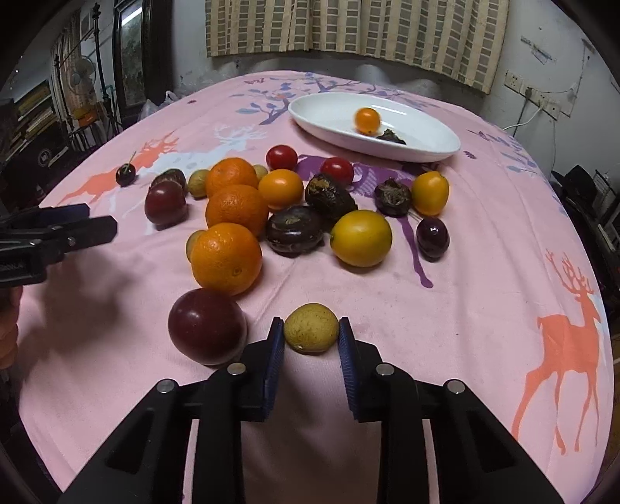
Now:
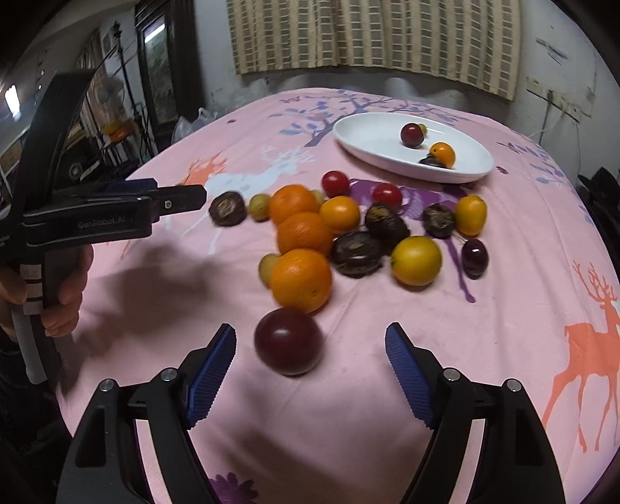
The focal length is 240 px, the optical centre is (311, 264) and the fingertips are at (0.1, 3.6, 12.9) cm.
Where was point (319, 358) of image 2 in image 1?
[241, 347]
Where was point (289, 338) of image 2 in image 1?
[201, 322]
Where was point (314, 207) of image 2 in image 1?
[253, 181]
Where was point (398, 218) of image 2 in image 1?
[344, 192]
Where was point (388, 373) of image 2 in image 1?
[323, 366]
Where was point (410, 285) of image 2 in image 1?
[354, 265]
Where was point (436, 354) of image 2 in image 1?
[384, 346]
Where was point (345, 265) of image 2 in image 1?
[277, 242]
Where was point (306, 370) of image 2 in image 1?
[225, 361]
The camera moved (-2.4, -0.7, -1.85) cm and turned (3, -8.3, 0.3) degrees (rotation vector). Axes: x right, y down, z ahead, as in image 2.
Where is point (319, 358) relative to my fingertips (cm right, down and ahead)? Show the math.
In image 1: (241, 347)
Lens distortion: too large to triangulate
Depth ≈ 13.0 cm
Right of the camera ≈ 0.4 cm
Down from the camera ≈ 5.4 cm
Offset = (right, down, depth) − fingertips = (0.4, 5.4, 13.0) − (0.1, 3.6, 12.9) = (0.3, 1.8, 0.1) cm
If I closed now, would that point be between the fingertips? maybe
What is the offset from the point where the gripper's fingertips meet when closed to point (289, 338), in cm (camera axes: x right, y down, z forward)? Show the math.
In image 1: (201, 322)
Lens distortion: too large to triangulate
Depth ≈ 12.0 cm
Right of the camera = (x − centre x) × depth ÷ focal length = (289 − 311) × 12.0 ÷ 240 = -1.1 cm
Down from the camera = (y − centre y) × depth ÷ focal length = (338 − 264) × 12.0 ÷ 240 = 3.7 cm
Offset = (right, down, depth) − fingertips = (-1.1, 3.7, 12.0) − (0.1, 3.6, 12.9) = (-1.2, 0.1, -0.9) cm
If I closed now, would that point be between the fingertips? yes
